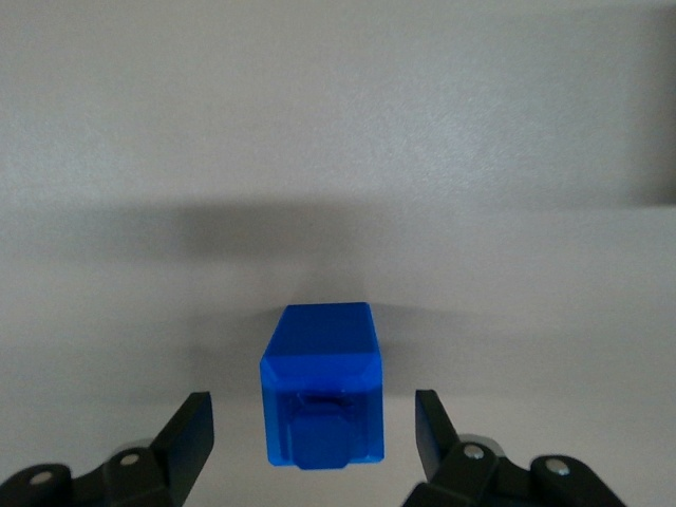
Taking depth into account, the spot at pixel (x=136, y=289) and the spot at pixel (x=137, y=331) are 2 centimetres apart.
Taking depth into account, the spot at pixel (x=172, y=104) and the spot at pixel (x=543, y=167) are 19 centimetres apart.
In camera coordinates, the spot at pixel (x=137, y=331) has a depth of 22 centimetres.
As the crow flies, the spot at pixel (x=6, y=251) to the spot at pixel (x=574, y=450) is 33 centimetres.
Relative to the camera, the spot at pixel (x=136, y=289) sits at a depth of 21 centimetres.
